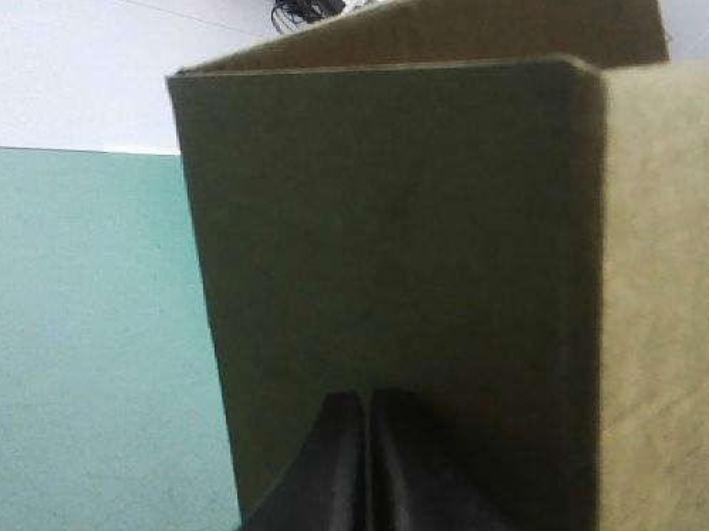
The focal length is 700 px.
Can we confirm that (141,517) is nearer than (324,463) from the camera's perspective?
No

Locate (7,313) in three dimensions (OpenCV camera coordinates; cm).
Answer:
(-28.0, 3.8, 57.4)

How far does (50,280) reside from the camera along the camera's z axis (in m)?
0.625

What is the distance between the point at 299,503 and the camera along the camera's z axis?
0.082 metres

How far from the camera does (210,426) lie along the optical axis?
2.095 ft

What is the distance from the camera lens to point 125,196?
2.538 ft

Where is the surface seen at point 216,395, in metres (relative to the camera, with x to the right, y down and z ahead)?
(-0.131, 0.123, 0.669)

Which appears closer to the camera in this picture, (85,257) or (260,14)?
(85,257)

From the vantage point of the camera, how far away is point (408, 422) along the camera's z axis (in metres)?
0.102

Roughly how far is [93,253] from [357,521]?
64.5cm

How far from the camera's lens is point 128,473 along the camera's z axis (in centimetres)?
55.2

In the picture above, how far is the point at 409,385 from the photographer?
11.9cm

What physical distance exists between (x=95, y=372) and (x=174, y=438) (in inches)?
3.37

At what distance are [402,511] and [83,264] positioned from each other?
640 millimetres

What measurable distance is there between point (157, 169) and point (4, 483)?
0.448 metres

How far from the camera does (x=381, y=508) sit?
0.319 feet

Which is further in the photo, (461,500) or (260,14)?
(260,14)

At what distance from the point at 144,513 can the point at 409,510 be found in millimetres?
514

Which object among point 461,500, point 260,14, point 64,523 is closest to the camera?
point 461,500

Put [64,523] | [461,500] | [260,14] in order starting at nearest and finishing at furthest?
[461,500]
[64,523]
[260,14]

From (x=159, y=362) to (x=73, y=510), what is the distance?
6.59 inches

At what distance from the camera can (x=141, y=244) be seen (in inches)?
29.08

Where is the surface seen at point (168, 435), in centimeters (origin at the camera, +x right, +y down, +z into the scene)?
(-15.8, 14.4, 60.1)
